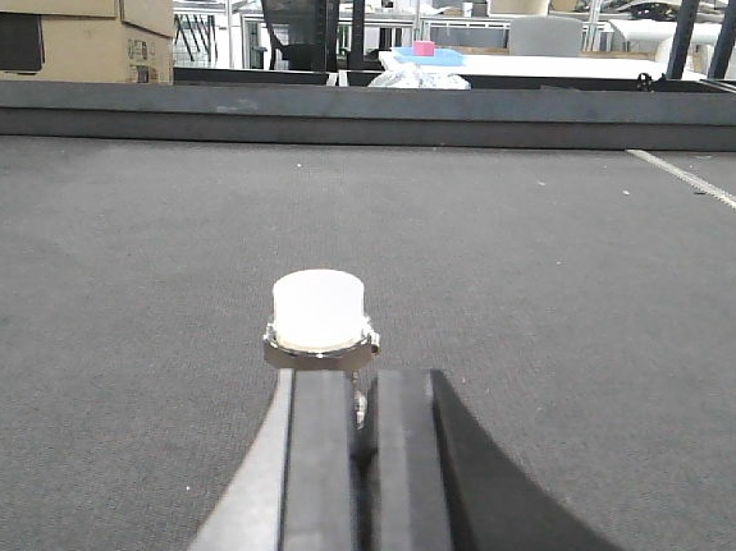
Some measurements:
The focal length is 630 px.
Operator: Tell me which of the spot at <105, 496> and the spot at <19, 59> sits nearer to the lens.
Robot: The spot at <105, 496>.
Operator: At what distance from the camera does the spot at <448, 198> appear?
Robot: 74.3 cm.
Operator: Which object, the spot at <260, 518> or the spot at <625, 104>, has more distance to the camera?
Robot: The spot at <625, 104>.
